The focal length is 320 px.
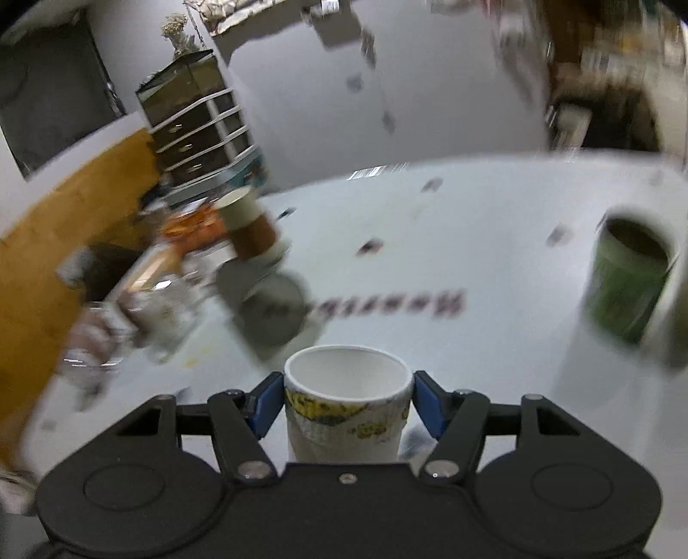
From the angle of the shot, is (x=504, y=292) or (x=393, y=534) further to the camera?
(x=504, y=292)

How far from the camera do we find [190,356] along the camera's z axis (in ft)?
1.144

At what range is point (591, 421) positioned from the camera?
16.7 cm

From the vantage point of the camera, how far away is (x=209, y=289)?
1.469 ft

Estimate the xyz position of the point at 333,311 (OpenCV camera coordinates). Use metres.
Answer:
(-0.018, 0.013, 0.331)

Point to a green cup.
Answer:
[628, 280]

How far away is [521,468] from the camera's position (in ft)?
0.170

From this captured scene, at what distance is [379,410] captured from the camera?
4.50 inches

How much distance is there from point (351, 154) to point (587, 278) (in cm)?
107.1

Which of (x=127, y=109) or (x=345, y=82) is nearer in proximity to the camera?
(x=345, y=82)

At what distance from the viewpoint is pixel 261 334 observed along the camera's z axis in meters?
0.296

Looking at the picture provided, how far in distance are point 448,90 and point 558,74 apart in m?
0.409

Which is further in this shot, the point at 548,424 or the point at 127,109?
the point at 127,109

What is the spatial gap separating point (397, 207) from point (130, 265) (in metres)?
0.957

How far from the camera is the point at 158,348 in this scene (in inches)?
15.12

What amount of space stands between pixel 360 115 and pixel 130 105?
116.3 centimetres

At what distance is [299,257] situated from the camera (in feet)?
1.407

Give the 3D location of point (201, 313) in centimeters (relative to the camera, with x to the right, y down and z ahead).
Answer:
(-20.8, 2.0, 40.9)
